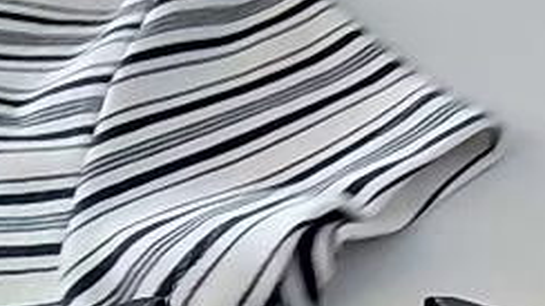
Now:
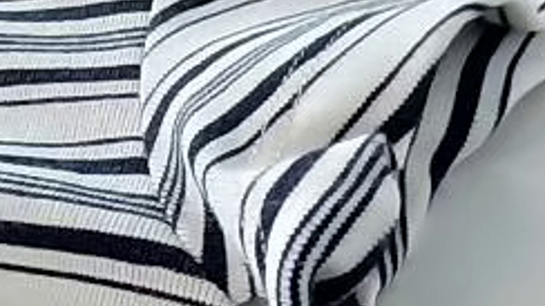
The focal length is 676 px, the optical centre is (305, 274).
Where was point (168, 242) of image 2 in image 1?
out of view
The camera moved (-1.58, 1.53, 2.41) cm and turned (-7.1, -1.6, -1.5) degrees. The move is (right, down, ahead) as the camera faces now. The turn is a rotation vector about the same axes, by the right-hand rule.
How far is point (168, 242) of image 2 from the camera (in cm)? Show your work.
In image 1: out of view, so can't triangulate
Depth by eye ≈ 11.1 cm
